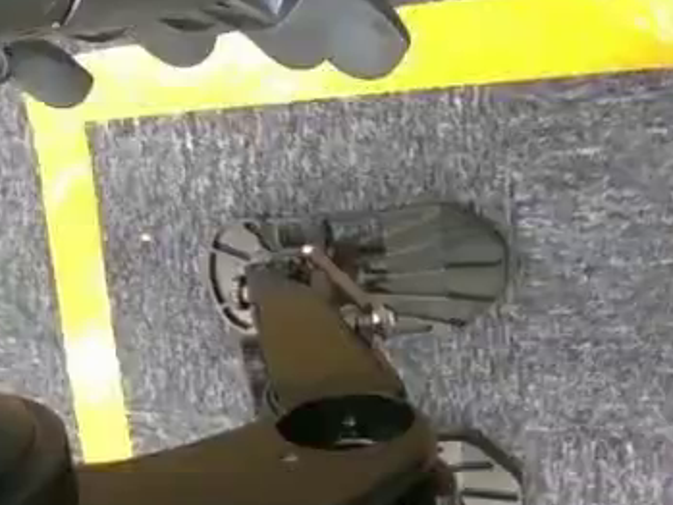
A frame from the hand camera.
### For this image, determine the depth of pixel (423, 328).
Pixel (423, 328) sits about 63.5cm away.

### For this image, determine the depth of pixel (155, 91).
Pixel (155, 91) sits about 67.0cm away.

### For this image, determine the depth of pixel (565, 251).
Pixel (565, 251) sits about 60.1cm away.

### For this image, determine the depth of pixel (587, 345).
Pixel (587, 345) sits about 61.2cm away.

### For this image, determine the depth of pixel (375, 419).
Pixel (375, 419) sits about 29.4cm away.

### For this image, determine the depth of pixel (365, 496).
Pixel (365, 496) sits about 23.1cm away.

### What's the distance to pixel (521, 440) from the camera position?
Estimated at 64.1cm.

